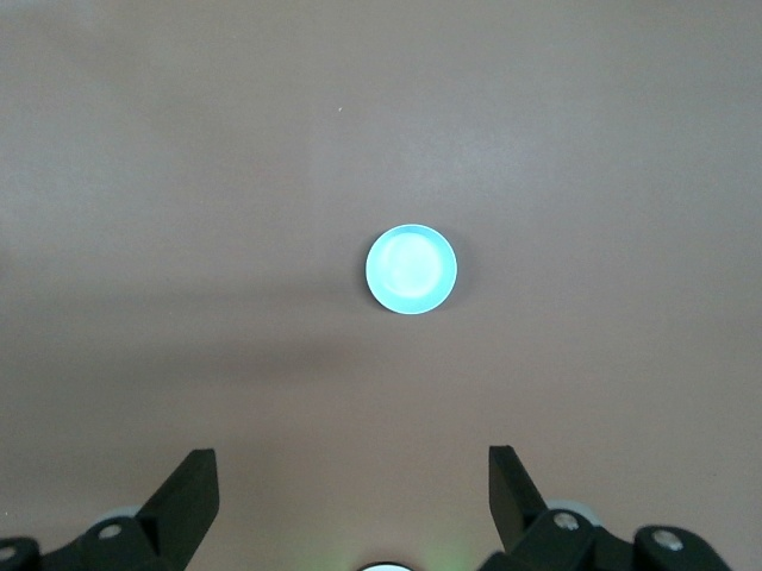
The blue bowl has a width of 12.2 centimetres.
The camera's distance to the blue bowl comes out to 63.8 centimetres.
